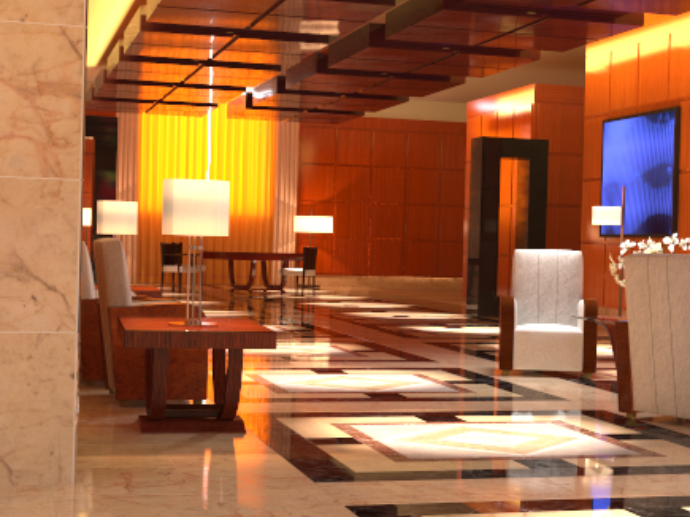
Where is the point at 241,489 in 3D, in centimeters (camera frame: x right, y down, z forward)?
(-40, 90, 554)

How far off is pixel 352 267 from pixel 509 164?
8.86 m

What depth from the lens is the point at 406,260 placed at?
3116 centimetres

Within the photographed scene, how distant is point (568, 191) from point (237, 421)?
15124 mm

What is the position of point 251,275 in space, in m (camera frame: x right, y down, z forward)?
(-1.66, 0.30, 25.23)

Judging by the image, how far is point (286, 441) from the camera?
6.87 meters

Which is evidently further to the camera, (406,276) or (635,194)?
(406,276)

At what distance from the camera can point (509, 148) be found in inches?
766

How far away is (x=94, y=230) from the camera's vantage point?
1814 centimetres

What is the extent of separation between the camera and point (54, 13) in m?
5.53

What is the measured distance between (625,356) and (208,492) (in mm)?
3325

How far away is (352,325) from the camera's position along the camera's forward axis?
1651cm

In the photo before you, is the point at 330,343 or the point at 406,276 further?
the point at 406,276

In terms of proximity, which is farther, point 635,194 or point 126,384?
point 635,194

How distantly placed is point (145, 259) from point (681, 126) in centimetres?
1647

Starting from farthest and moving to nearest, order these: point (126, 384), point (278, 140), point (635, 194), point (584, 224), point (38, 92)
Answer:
point (278, 140)
point (584, 224)
point (635, 194)
point (126, 384)
point (38, 92)

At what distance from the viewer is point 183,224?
23.1 ft

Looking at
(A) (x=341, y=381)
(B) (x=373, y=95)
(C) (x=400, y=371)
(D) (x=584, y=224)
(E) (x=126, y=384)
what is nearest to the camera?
(E) (x=126, y=384)

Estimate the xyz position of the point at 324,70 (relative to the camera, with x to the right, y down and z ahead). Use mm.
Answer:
(-275, -2584, 19389)

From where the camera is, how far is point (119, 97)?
23.7 m

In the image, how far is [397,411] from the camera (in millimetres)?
8188

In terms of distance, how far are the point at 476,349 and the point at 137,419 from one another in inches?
239

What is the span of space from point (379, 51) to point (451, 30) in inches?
77.3
